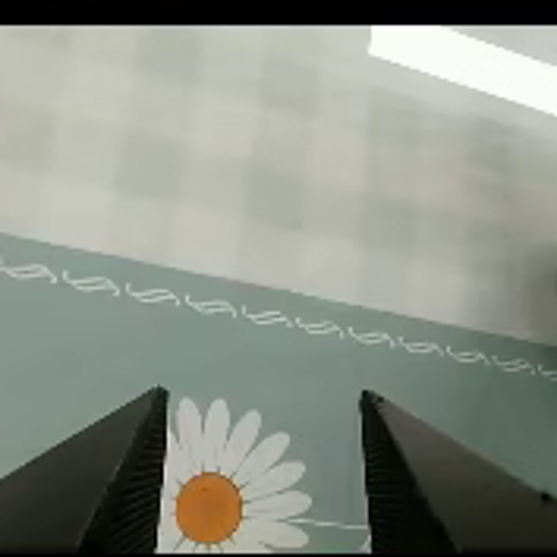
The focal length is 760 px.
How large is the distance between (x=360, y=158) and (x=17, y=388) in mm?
258

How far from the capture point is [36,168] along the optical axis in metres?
0.429

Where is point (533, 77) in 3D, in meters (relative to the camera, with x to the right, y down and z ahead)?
(0.191, -0.151, 0.571)

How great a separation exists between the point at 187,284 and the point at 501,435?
0.224 meters

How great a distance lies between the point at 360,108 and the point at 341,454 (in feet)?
0.754

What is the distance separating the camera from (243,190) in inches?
18.44

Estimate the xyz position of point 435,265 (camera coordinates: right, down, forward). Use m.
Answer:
(0.104, -0.008, 0.500)

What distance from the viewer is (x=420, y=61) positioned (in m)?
0.539

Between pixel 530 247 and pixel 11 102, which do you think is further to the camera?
pixel 530 247

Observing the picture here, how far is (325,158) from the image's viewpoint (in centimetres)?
49.3

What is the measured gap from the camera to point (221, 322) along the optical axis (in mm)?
441

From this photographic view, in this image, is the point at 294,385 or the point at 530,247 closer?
the point at 294,385

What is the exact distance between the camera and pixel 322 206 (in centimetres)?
48.4

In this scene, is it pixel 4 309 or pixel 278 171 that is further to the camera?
pixel 278 171

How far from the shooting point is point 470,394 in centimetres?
48.4

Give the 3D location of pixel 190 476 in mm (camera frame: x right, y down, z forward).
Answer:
(-48, 109, 412)

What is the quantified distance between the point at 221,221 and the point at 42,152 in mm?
110

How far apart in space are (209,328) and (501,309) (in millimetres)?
203

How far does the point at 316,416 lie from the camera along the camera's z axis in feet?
1.460

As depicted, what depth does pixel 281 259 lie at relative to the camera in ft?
1.524

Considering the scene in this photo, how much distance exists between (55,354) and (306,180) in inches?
7.47
